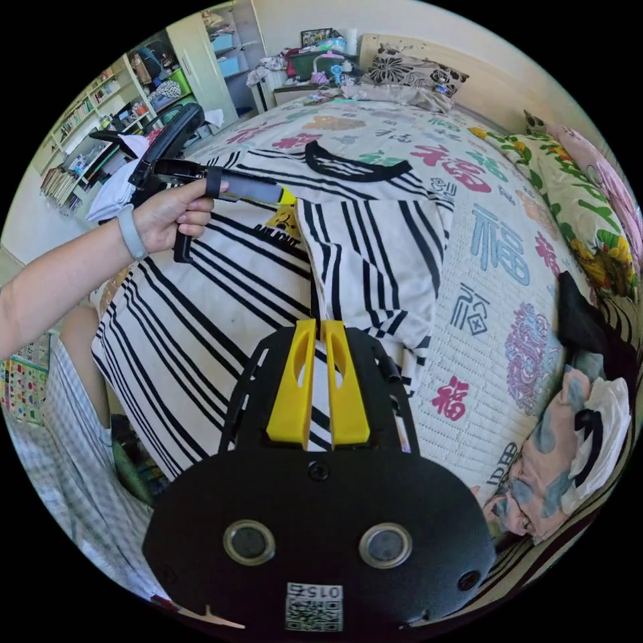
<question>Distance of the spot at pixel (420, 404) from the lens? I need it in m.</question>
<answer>Depth: 0.177 m.</answer>
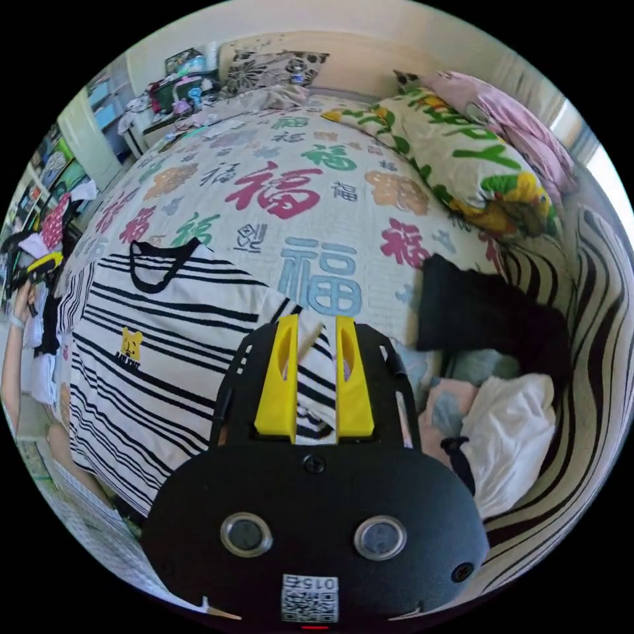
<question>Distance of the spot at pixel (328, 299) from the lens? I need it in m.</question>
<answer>Depth: 0.287 m.</answer>
